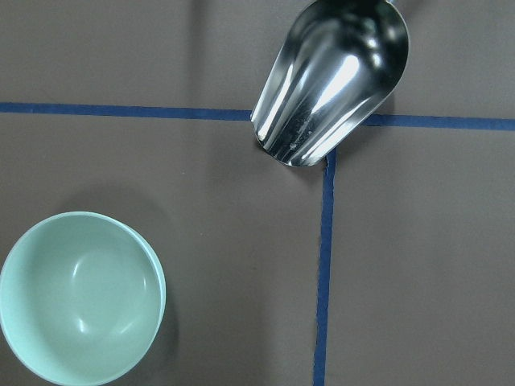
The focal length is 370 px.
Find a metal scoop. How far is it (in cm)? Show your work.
Position in the image: (342, 58)
Opposite edges: (279, 54), (380, 104)
Span in the image = sqrt((380 - 279)^2 + (104 - 54)^2) = 113 px
True span: about 9.2 cm
Depth = focal length * true span / span in the image = 370 * 9.2 / 113 = 30.1 cm
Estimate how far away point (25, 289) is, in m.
0.326
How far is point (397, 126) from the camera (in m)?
0.327
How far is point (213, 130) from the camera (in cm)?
34.3
